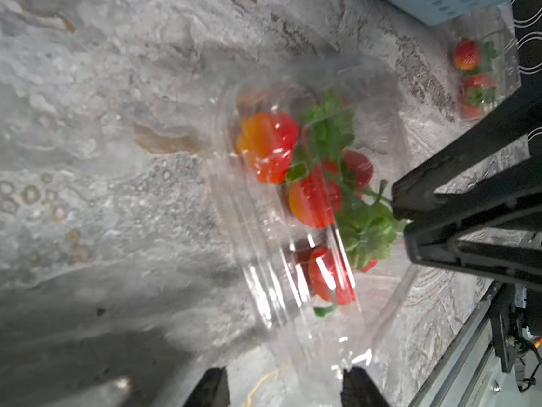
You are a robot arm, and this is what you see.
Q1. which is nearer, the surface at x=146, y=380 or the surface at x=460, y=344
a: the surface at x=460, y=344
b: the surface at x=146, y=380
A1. b: the surface at x=146, y=380

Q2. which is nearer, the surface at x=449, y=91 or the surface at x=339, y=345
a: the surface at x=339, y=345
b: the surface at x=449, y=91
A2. a: the surface at x=339, y=345

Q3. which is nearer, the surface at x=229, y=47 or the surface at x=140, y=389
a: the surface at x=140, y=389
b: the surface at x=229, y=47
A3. a: the surface at x=140, y=389

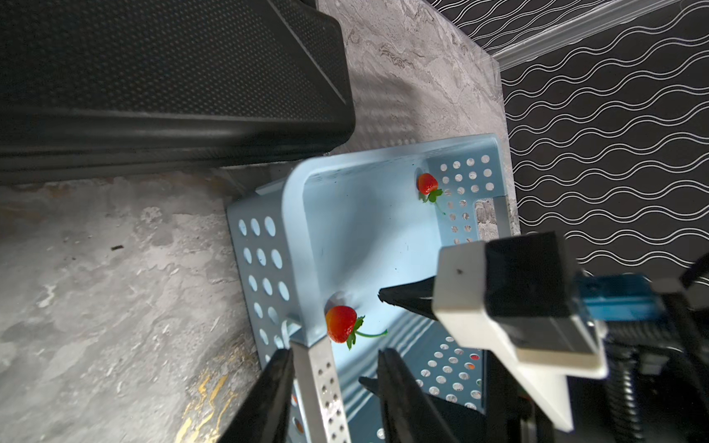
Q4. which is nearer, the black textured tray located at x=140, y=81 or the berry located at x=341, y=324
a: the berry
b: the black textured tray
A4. b: the black textured tray

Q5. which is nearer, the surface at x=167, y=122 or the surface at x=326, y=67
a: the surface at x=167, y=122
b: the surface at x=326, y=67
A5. a: the surface at x=167, y=122

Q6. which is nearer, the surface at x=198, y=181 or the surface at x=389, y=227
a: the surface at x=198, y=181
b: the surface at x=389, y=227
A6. a: the surface at x=198, y=181

